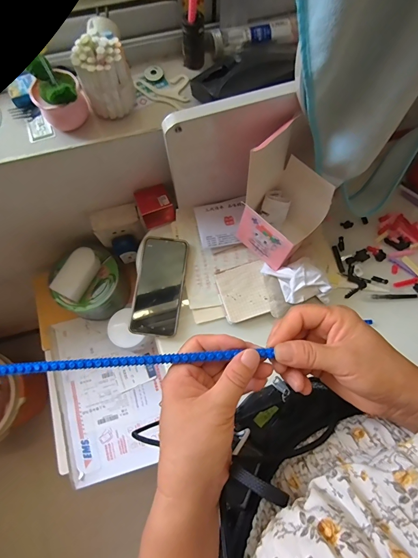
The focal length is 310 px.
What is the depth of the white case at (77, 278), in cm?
58.0
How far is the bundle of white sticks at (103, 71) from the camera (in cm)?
38.4
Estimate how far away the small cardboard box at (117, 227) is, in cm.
59.4
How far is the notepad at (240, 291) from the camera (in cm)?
51.6
